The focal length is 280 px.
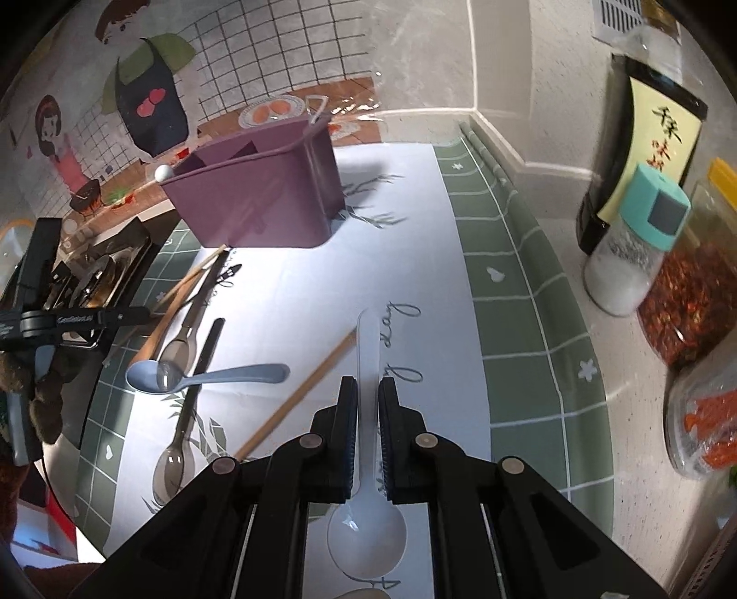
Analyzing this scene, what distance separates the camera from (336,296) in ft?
0.732

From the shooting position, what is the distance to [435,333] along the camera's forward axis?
19.0cm

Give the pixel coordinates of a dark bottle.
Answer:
(645, 152)

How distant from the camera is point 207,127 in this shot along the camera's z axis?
354 mm

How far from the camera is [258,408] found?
0.580 feet

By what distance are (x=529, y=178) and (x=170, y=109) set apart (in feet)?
1.834

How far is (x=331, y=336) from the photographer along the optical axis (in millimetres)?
202

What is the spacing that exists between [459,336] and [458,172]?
0.753 feet

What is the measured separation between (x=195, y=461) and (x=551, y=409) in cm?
24.4

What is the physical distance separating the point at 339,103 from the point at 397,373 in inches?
15.33

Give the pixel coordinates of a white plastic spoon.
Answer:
(369, 521)

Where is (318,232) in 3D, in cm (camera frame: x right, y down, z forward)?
(-4.5, -7.4, 25.0)

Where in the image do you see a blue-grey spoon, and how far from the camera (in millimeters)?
[198,376], 196 millimeters

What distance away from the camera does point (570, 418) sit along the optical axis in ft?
0.434

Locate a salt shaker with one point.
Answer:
(636, 244)

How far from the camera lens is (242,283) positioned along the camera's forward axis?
25.2 cm

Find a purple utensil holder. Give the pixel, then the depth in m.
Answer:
[272, 198], 0.219 m

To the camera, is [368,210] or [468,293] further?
[368,210]

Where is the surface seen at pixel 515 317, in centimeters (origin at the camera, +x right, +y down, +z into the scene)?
(10.7, 0.3, 18.5)

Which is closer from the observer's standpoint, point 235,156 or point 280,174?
point 280,174

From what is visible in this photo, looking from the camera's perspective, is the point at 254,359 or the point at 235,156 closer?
the point at 254,359

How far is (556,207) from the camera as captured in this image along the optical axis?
0.231 meters
